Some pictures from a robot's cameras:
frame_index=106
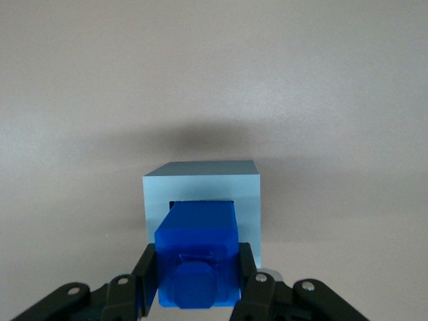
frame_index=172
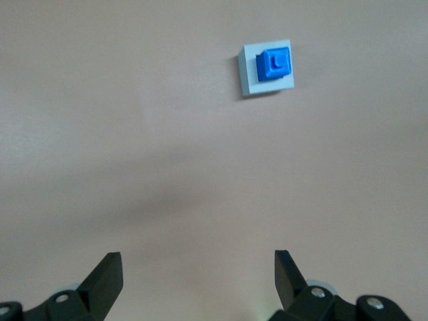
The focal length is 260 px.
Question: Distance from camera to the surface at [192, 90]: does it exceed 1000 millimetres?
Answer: no

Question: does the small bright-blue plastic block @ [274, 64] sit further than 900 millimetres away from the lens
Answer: no

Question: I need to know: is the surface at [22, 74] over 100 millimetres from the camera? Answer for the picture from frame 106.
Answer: yes

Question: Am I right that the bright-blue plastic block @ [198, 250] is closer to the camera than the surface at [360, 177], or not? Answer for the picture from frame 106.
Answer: yes

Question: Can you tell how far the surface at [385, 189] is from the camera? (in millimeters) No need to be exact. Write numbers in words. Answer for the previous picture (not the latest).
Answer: two hundred sixty-six millimetres

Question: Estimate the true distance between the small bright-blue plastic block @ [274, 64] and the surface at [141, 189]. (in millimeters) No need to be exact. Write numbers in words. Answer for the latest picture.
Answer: three hundred eighty-nine millimetres

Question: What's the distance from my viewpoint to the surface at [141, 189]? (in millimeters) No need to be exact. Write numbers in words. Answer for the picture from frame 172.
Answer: five hundred ninety-five millimetres

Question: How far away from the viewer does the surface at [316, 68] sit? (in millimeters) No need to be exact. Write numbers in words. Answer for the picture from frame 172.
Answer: five hundred eighty-two millimetres

